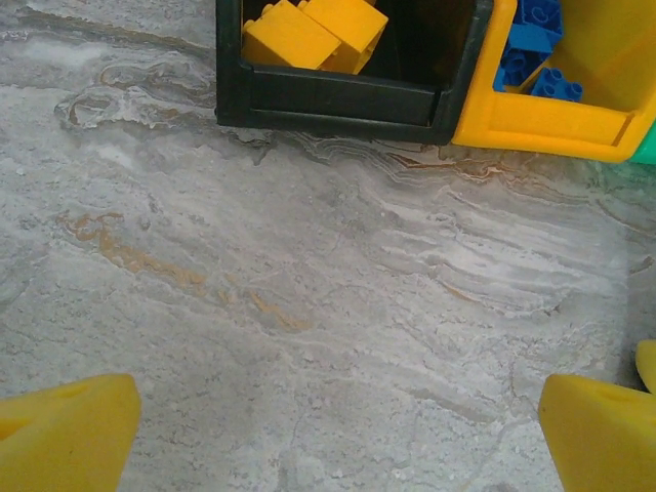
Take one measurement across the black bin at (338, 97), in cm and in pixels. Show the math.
True size ~ 12.0 cm
Edge pixels: (216, 72), (473, 72)
Apparent size = 473 - 216 = 257 px
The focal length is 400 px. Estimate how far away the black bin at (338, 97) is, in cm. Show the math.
Distance from the camera = focal length * true size / apparent size = 400 * 12.0 / 257 = 18.7 cm
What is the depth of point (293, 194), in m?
0.212
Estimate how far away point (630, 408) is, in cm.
7.1
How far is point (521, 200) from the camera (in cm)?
24.9
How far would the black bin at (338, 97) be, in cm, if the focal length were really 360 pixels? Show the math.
Distance from the camera = focal length * true size / apparent size = 360 * 12.0 / 257 = 16.8 cm
